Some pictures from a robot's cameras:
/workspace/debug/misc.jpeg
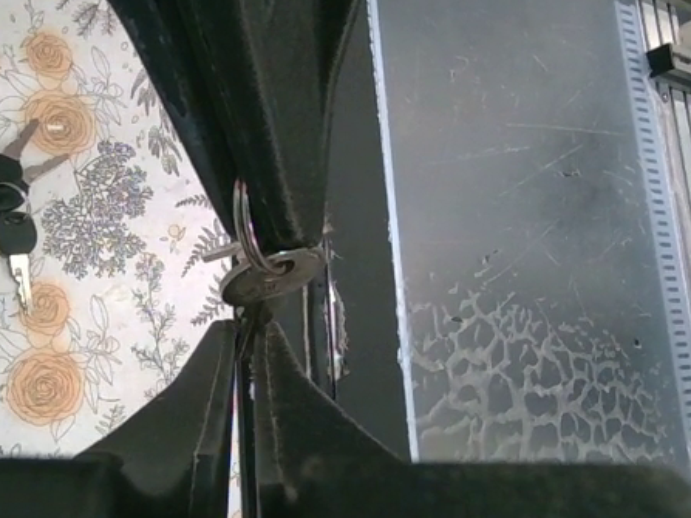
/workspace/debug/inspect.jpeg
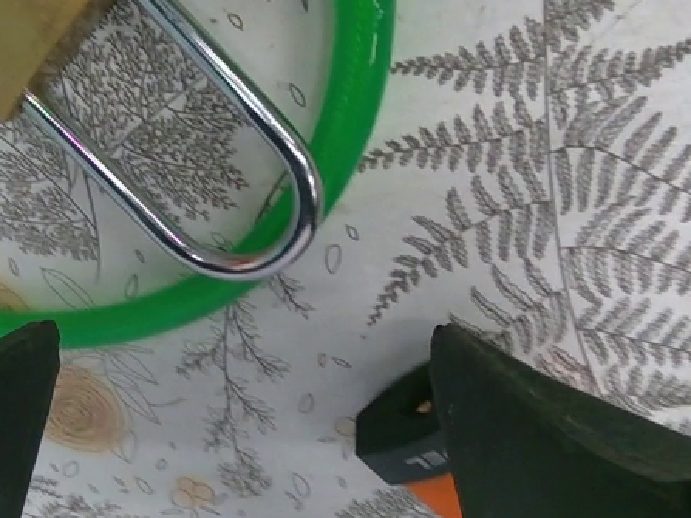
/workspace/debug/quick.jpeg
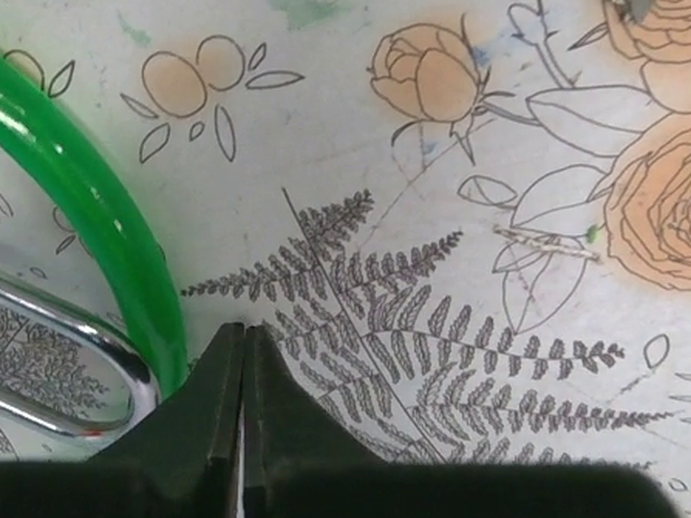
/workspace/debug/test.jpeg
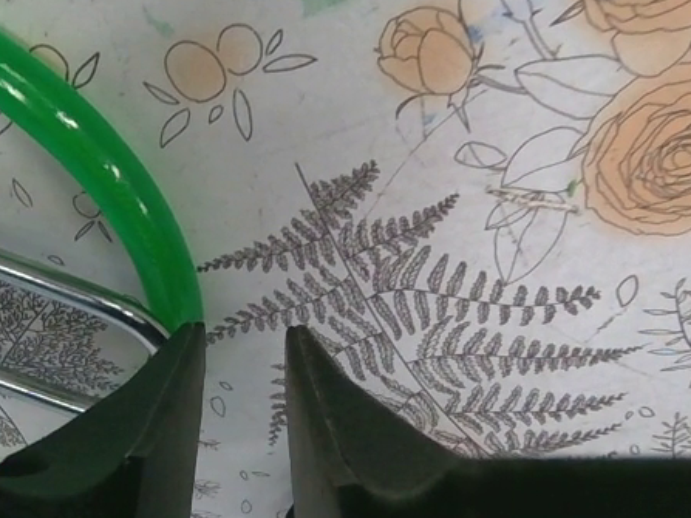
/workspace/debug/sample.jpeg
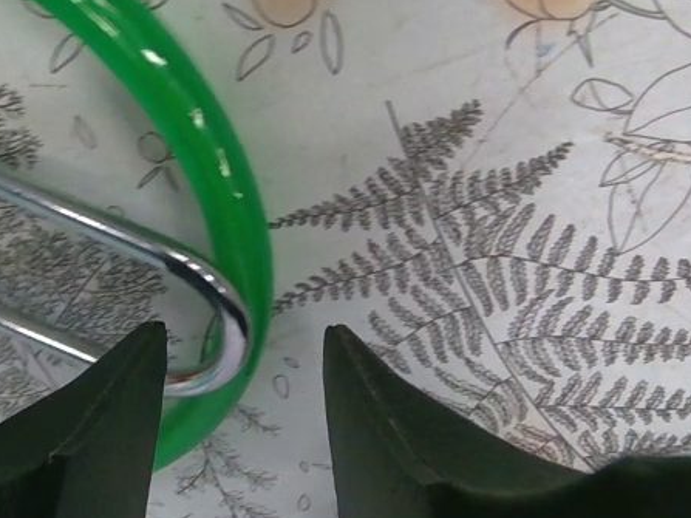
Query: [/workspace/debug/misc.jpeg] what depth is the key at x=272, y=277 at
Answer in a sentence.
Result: That's 0.116 meters.
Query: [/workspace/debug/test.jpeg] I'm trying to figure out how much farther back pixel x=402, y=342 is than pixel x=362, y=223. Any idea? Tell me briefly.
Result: Close to 0.024 meters.
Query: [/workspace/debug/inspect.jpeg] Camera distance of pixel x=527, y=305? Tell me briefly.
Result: Looks like 0.174 meters.
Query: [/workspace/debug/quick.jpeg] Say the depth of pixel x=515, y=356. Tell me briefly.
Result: 0.150 meters.
